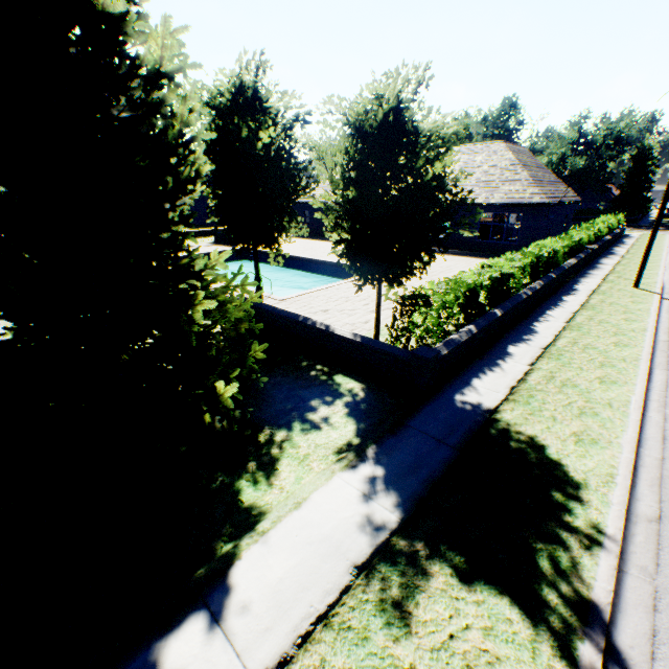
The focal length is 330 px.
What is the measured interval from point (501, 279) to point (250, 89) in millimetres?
9984

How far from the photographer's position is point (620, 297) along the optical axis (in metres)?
13.6

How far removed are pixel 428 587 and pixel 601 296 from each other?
14.9 metres

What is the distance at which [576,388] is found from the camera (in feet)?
24.0

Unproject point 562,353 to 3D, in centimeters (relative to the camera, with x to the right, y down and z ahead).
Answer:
(607, 51, 889)

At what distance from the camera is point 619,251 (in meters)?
24.2

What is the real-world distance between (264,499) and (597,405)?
6.65 m

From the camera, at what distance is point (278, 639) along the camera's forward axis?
3240mm

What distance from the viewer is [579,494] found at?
4738 millimetres

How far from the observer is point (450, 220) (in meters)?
7.37

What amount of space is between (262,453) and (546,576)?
416 cm

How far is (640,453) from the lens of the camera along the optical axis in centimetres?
565

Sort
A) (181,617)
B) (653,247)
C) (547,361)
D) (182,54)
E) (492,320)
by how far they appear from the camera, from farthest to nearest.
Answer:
(653,247) → (492,320) → (547,361) → (182,54) → (181,617)

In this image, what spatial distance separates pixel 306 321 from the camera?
30.8 feet

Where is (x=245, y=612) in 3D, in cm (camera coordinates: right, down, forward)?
(-92, 287, 346)

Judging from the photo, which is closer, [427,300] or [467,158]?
[427,300]

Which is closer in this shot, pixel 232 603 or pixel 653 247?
pixel 232 603

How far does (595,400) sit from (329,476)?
5.77 meters

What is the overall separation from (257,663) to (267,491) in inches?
80.4

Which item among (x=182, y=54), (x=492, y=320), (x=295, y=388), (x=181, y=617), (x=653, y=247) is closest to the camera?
(x=181, y=617)

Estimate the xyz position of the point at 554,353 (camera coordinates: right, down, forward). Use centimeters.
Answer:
(585, 51, 890)

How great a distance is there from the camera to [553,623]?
3.33m

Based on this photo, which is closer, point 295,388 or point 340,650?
point 340,650
